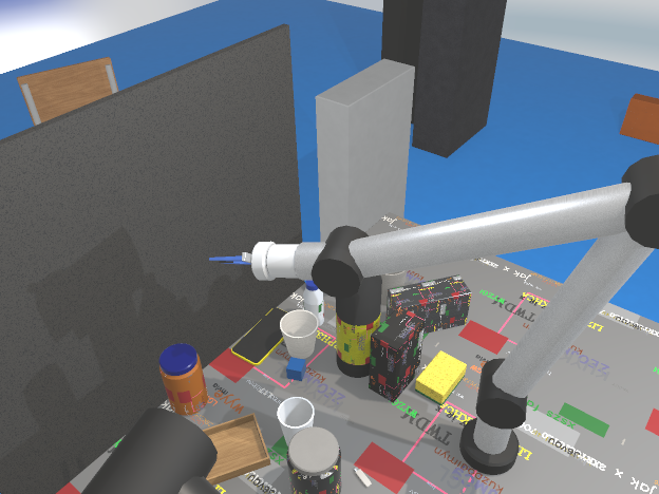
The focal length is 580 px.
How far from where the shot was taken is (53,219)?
1211 millimetres

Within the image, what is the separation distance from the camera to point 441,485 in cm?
102.2

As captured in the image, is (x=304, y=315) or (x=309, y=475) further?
(x=304, y=315)

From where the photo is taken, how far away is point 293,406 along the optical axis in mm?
1076

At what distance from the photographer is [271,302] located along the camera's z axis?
2010 millimetres

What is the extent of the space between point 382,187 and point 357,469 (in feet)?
5.57

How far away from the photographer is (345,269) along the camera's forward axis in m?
0.85

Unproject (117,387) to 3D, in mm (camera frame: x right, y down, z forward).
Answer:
(-566, 377, 1559)

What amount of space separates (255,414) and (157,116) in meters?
0.69

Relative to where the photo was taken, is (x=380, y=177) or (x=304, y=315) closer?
(x=304, y=315)

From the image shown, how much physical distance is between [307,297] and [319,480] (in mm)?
433

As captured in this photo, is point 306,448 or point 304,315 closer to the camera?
point 306,448

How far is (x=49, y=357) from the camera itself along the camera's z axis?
1339mm

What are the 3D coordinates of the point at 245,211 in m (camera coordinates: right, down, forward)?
(-0.246, -0.104, 1.707)

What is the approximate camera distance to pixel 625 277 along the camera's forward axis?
2.399ft

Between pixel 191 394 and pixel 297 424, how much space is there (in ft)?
0.68

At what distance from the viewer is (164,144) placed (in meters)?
1.37

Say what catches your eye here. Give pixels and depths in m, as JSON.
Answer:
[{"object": "cup", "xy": [299, 327], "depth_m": 1.272}, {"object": "bottle", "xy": [314, 301], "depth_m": 1.268}, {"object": "sponge", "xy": [440, 378], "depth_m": 1.156}]
